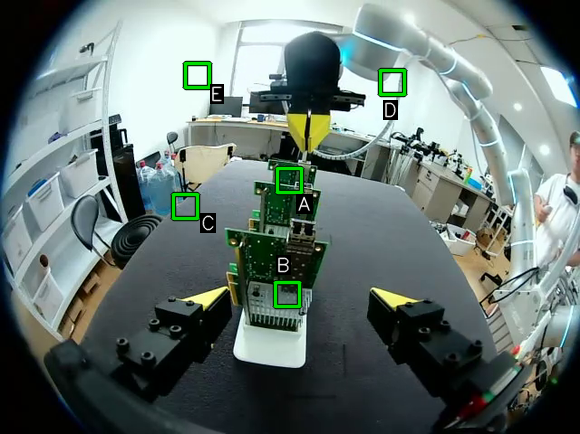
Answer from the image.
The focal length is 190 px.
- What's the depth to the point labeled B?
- roughly 5.5 inches
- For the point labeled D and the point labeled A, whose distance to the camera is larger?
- the point labeled D
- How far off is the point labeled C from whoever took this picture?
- roughly 15.0 inches
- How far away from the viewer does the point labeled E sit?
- roughly 76.1 inches
